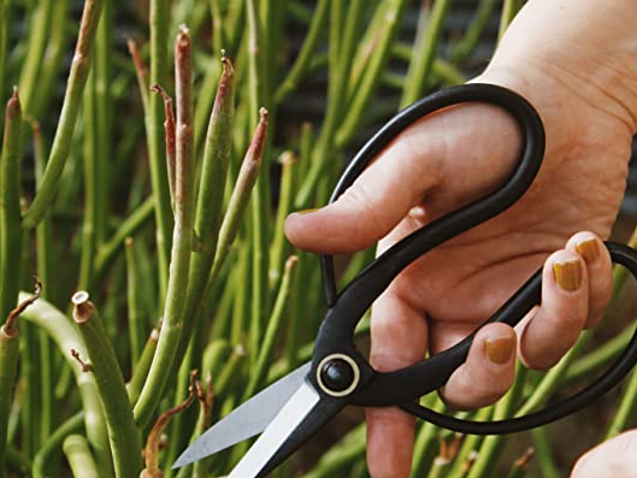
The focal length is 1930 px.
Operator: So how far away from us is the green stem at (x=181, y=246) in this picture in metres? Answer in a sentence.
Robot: The range from the camera to the green stem at (x=181, y=246) is 0.61 m.
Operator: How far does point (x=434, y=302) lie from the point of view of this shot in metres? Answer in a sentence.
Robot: The distance from the camera to point (x=434, y=302) is 0.80 m.
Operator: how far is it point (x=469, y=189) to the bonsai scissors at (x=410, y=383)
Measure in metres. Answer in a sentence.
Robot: distance from point (x=469, y=189) to the bonsai scissors at (x=410, y=383) is roughly 0.08 m
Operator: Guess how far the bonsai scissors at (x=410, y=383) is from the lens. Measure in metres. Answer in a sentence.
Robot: Measured from the camera, the bonsai scissors at (x=410, y=383) is 0.74 m away.
